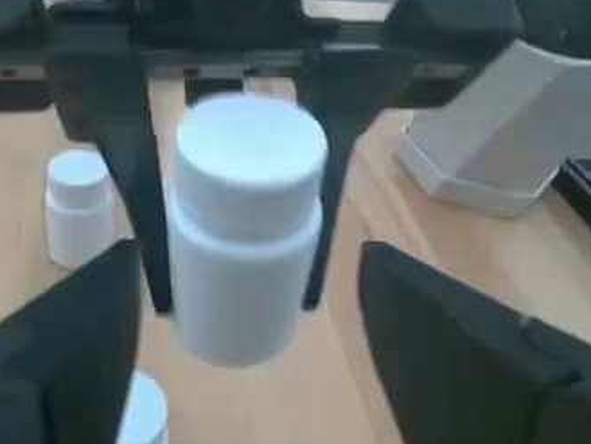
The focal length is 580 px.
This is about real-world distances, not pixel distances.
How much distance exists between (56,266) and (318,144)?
0.902 ft

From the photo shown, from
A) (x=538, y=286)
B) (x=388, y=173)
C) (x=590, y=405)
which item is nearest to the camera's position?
(x=590, y=405)

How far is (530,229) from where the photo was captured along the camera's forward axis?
49.5 cm

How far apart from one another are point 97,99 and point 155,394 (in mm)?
128

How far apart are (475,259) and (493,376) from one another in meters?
0.39

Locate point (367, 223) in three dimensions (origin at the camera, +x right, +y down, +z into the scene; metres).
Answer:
(0.052, 0.001, 0.459)

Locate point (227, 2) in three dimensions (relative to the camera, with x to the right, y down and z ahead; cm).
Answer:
(-2.1, -6.8, 17.6)

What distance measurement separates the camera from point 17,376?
2.28 inches

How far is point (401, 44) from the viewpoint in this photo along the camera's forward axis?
0.617 feet

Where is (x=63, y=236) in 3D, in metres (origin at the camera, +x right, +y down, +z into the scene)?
(-0.141, 0.009, 0.340)

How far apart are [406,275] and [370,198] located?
0.39 m

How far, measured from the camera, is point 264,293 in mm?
150

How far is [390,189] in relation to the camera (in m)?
0.50

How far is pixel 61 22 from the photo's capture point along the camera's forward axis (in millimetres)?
162

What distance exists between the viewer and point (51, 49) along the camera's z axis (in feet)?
0.51

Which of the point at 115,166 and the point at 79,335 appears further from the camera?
the point at 115,166

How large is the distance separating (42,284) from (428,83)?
10.09 inches

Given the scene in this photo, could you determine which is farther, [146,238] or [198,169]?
[146,238]

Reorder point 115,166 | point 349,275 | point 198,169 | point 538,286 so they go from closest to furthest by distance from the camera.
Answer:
point 198,169 → point 115,166 → point 349,275 → point 538,286

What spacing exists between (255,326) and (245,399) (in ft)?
0.58

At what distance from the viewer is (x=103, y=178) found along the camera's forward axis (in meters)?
0.33

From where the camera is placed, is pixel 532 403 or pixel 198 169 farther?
pixel 198 169

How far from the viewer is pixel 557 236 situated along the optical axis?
49.4cm
